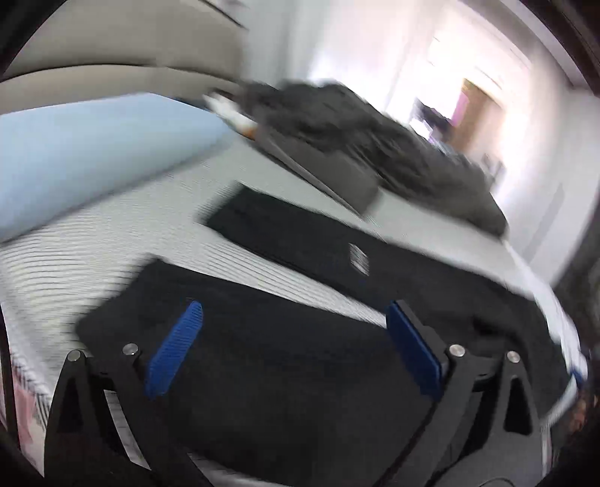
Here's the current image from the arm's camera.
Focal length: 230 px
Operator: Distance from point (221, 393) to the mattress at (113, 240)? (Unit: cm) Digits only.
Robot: 23.4
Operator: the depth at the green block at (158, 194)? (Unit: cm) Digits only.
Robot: Not found.
